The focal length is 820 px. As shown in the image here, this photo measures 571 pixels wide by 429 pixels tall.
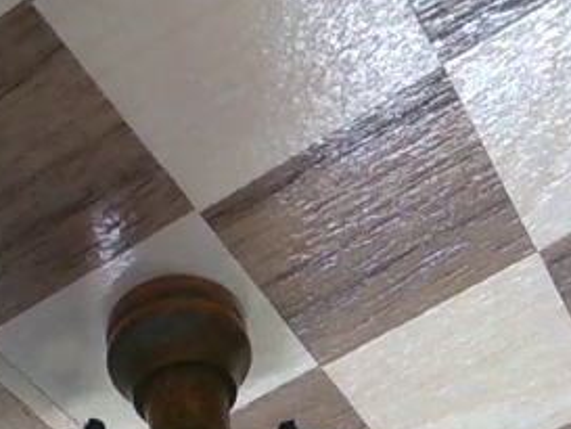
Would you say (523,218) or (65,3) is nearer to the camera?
(65,3)

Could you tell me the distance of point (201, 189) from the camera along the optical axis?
0.090 metres

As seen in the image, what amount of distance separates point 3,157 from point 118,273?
2.0 cm

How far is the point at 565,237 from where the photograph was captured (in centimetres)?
10.5

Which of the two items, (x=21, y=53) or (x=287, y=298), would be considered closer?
(x=21, y=53)

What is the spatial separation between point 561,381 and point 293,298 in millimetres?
43

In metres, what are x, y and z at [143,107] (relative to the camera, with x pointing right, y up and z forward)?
(-0.015, 0.011, 0.084)

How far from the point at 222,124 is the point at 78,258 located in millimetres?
23

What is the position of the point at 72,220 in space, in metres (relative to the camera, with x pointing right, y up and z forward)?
(-0.024, -0.001, 0.089)

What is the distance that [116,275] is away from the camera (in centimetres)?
9.5

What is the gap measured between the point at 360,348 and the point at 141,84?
1.86 inches

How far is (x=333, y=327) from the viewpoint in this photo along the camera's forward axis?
0.347 ft

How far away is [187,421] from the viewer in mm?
89

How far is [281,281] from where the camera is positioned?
3.93 inches

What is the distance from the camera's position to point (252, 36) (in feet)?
0.268

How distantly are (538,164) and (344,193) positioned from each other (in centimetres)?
2.3

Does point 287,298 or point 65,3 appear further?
point 287,298

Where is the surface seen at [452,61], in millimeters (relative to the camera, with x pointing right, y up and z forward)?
(17, 16, 88)

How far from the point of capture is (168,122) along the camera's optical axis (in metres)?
0.085

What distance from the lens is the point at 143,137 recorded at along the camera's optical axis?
0.280 ft
